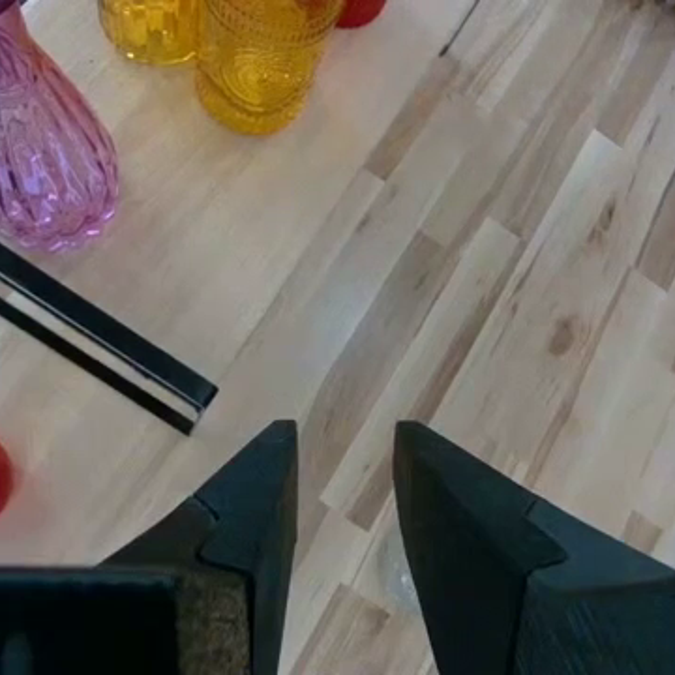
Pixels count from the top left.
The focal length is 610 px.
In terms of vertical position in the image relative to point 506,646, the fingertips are further up.
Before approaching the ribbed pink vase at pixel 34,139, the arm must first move 0.113m to the left and 0.050m up.
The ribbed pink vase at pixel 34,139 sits 0.234m from the camera.
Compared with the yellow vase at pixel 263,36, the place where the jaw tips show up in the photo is lower.
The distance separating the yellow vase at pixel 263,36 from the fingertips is 0.211m.
